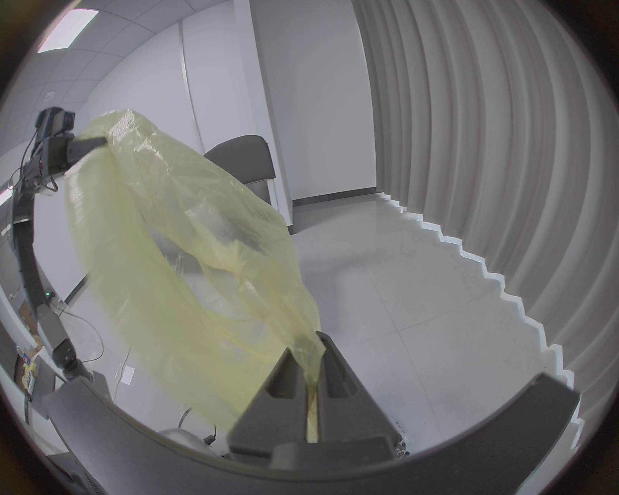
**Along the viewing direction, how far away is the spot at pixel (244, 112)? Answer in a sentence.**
Along the camera's viewing axis, the spot at pixel (244, 112) is 142.8 centimetres out.

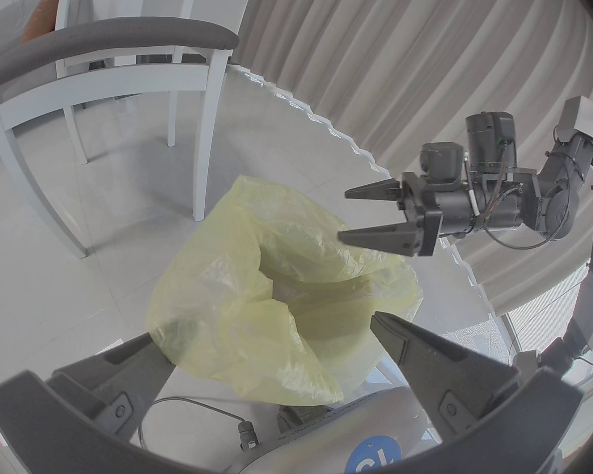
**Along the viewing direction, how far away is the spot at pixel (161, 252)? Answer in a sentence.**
Along the camera's viewing axis, the spot at pixel (161, 252) is 39.1 centimetres out.

